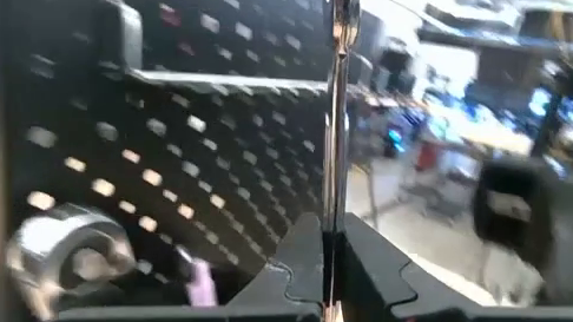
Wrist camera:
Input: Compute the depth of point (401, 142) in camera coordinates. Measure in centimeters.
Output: The camera is 462.4 centimeters from point (401, 142).
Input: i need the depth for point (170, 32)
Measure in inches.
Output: About 6.8 inches from the camera.
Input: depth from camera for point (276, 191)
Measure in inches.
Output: Depth: 11.5 inches.
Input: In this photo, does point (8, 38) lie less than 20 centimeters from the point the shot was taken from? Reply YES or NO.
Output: YES.
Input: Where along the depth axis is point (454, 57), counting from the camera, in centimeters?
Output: The depth is 445.4 centimeters.
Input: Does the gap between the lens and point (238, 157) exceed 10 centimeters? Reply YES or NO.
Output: YES.
